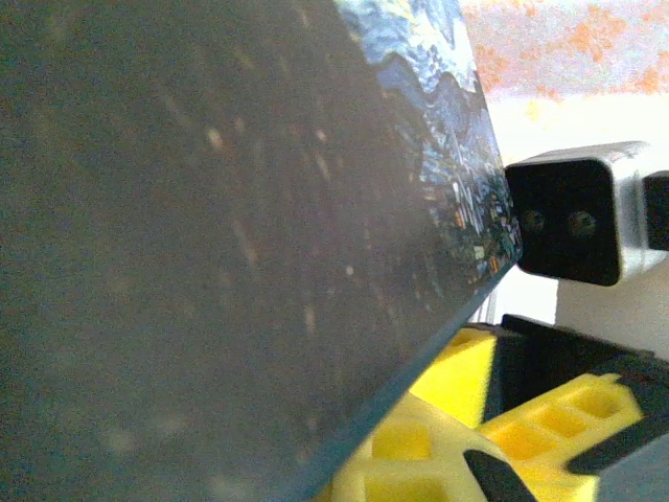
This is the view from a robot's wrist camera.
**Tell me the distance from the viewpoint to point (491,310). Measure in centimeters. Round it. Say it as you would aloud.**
Fifty-nine centimetres.

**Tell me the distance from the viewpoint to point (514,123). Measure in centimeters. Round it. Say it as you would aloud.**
Fifty-five centimetres.

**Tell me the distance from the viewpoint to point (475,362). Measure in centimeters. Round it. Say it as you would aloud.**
Fourteen centimetres.

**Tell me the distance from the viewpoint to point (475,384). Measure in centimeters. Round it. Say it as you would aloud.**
Fourteen centimetres.

